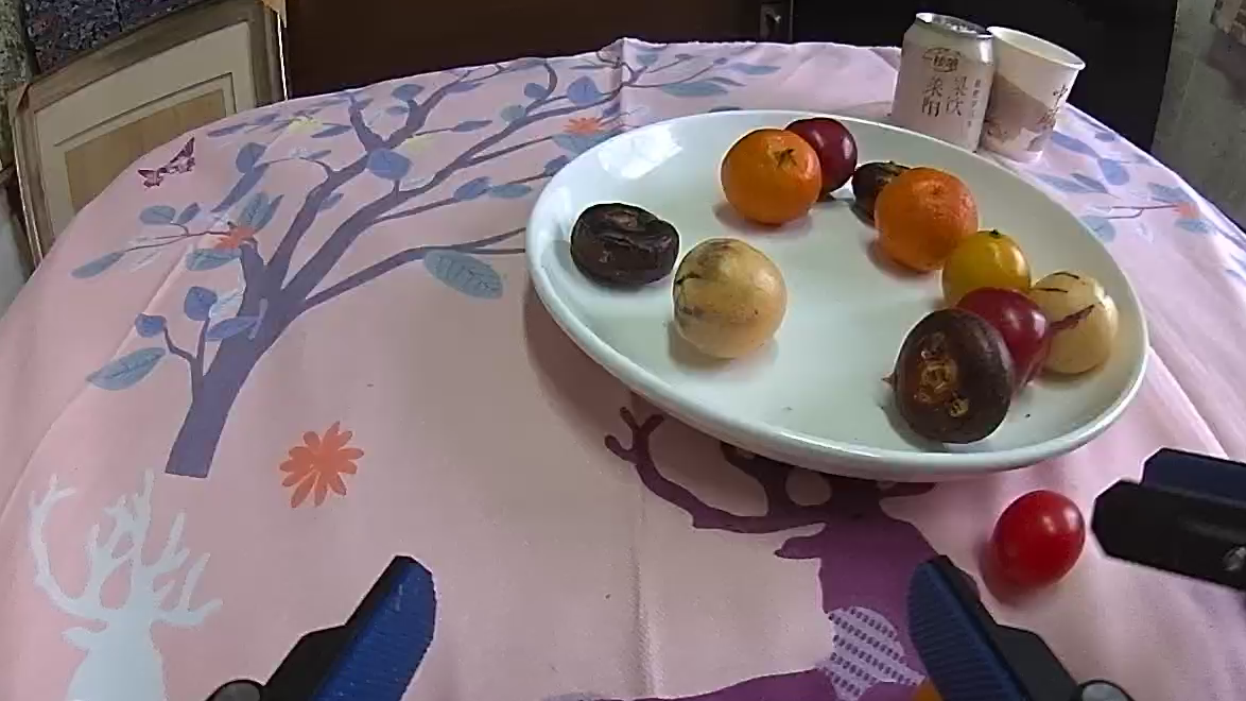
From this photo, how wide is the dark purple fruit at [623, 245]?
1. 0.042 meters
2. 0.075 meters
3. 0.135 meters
1
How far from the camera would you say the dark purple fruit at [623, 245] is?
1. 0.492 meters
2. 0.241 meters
2
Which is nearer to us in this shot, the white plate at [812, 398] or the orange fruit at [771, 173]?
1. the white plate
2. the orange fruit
1
